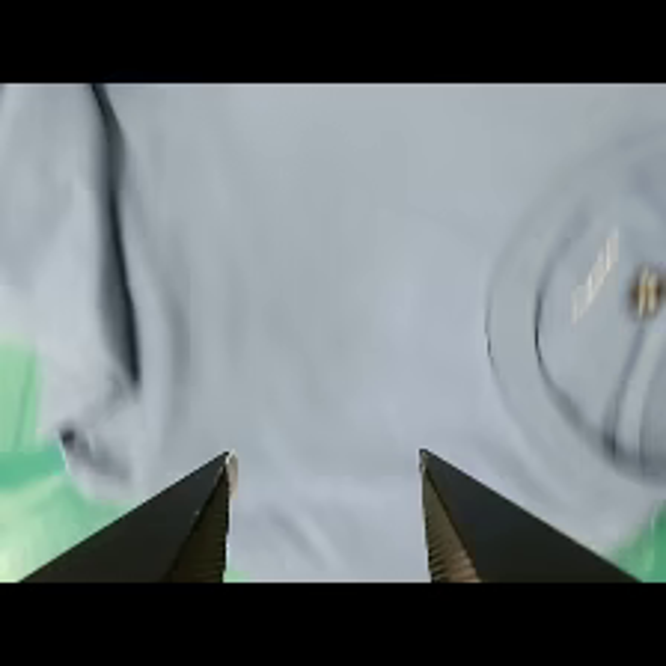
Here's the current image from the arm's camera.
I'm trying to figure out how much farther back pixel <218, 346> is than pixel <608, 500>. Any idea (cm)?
8.7
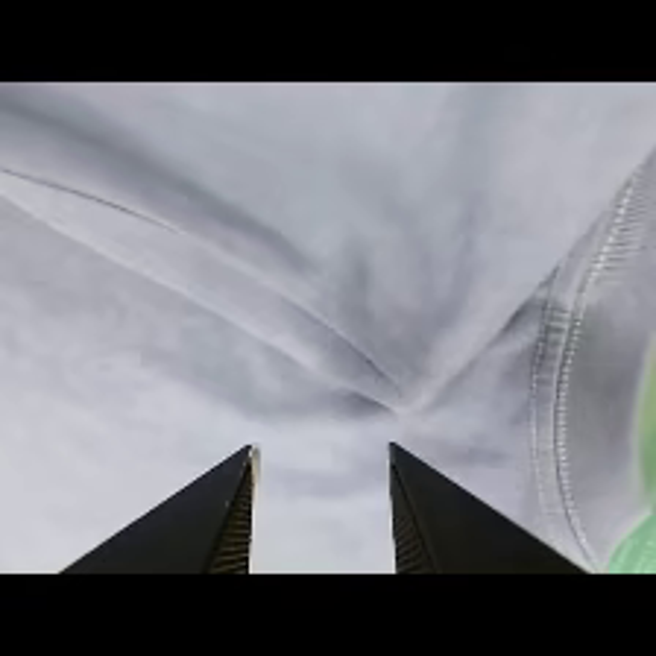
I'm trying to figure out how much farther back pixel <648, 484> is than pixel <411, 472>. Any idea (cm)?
8.7
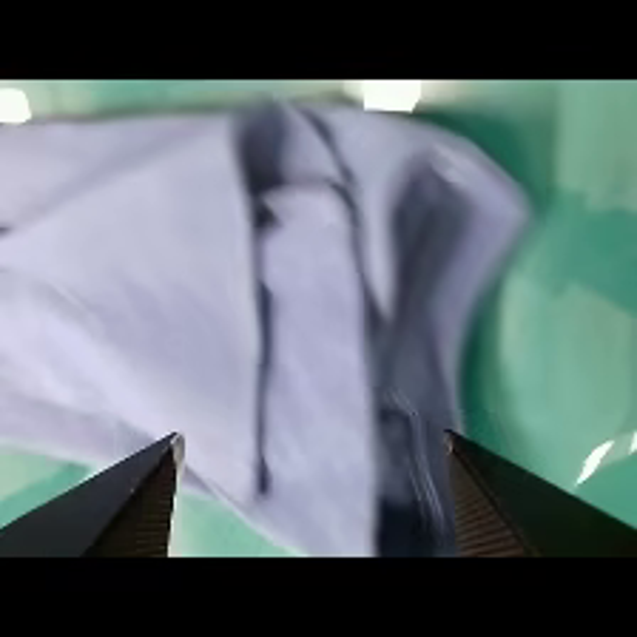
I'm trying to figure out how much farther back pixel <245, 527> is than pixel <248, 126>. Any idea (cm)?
10.5
